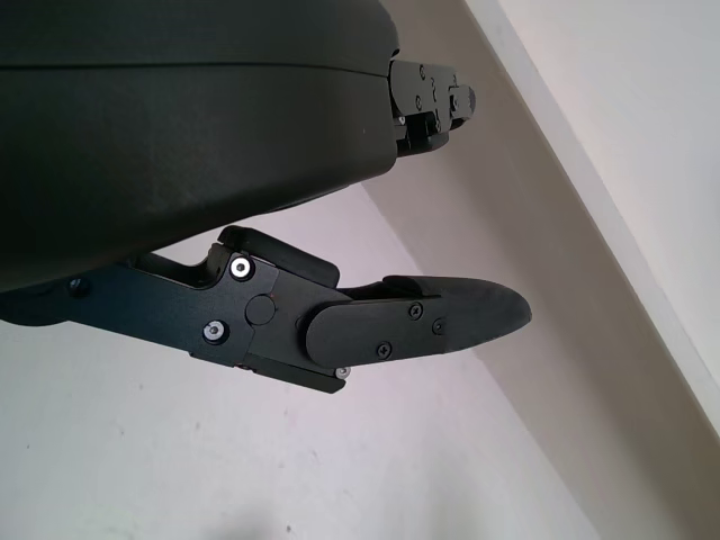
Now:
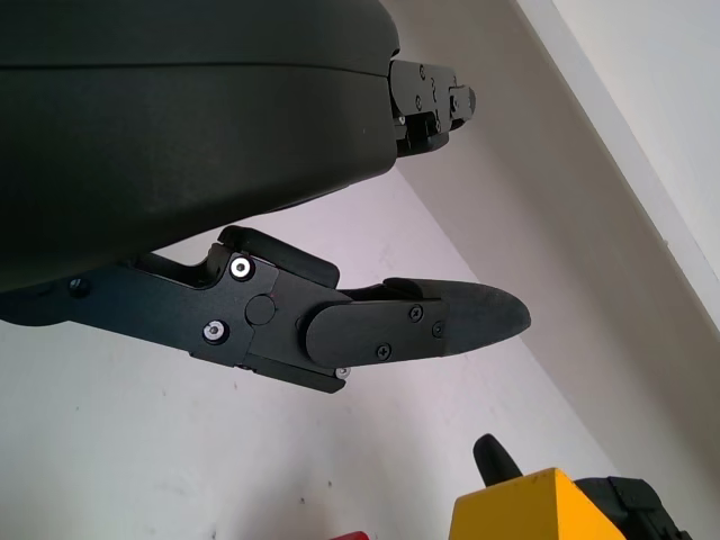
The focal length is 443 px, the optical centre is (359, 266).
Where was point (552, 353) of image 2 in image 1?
[526, 397]
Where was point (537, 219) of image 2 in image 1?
[514, 264]
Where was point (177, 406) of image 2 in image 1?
[138, 444]
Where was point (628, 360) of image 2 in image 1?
[600, 407]
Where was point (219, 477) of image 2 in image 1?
[177, 521]
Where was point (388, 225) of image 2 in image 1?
[368, 263]
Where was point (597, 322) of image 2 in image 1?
[571, 368]
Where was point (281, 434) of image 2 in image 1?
[246, 476]
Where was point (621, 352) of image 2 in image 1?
[593, 399]
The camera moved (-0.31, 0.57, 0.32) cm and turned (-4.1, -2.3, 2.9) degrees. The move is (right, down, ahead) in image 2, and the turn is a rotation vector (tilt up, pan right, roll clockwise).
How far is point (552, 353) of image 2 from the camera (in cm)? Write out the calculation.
In image 1: (526, 397)
Lens distortion: small
Corrected for the turn = (526, 397) rotated by (4.1, 2.3, -2.9) degrees = (549, 356)
Shift in x = 549 - 552 = -3 px, too small to triangulate
Estimated depth ≈ 65.1 cm
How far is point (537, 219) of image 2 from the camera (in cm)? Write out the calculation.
In image 1: (514, 264)
Lens distortion: small
Corrected for the turn = (514, 264) rotated by (4.1, 2.3, -2.9) degrees = (534, 224)
Shift in y = 224 - 219 = 5 px, too small to triangulate
Estimated depth ≈ 60.4 cm
